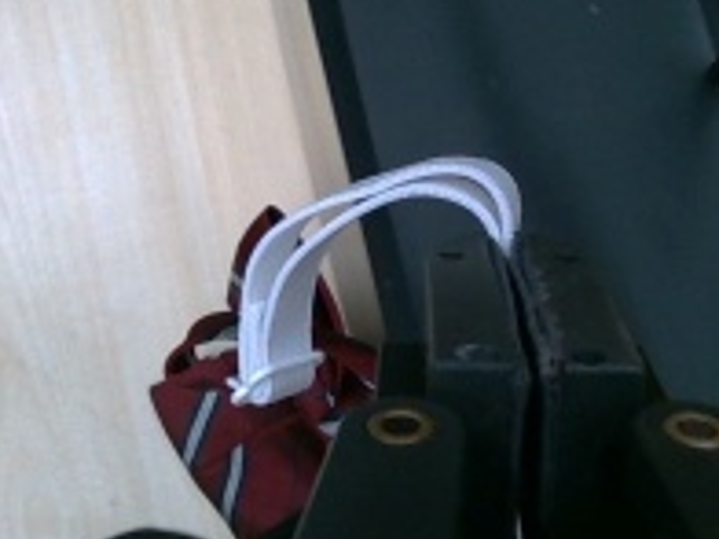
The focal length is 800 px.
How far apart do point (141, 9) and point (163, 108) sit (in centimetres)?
3.8

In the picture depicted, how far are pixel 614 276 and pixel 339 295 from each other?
97 millimetres

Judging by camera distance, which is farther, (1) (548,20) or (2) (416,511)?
(1) (548,20)

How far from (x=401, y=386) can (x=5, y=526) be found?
23.2cm

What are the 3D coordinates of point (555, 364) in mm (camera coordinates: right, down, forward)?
(19, 9, 75)

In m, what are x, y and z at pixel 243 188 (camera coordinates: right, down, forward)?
(-0.040, -0.028, 0.282)

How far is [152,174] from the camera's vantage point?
0.928 ft

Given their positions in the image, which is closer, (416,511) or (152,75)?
(416,511)

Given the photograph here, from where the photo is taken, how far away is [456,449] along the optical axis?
0.067 m

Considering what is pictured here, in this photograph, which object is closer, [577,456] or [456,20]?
[577,456]

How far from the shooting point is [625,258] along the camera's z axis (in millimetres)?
278

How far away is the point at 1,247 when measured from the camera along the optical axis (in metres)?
0.280

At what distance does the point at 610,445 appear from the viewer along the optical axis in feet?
0.244

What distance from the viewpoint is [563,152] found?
0.923 feet

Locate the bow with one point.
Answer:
[232, 434]

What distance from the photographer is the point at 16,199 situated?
0.925ft

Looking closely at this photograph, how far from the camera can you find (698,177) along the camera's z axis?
0.921 feet
